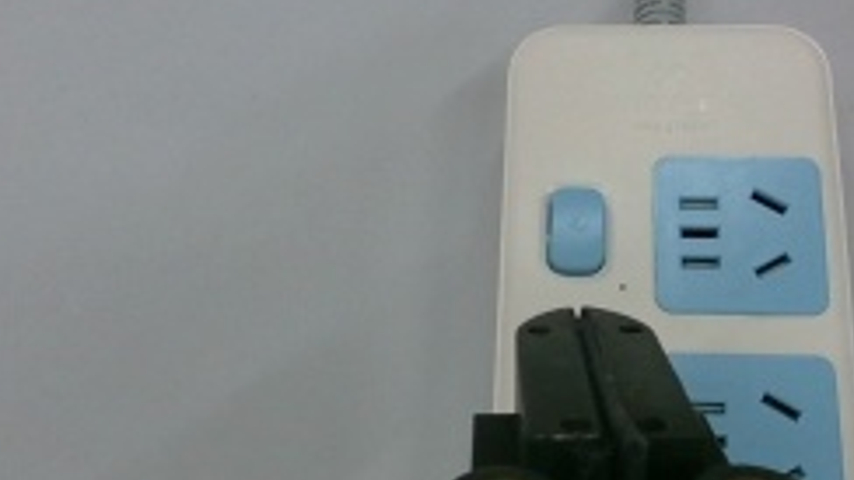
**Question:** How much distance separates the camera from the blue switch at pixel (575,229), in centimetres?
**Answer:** Looks like 15.7 centimetres.

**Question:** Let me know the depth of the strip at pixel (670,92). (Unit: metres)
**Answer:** Roughly 0.165 metres.

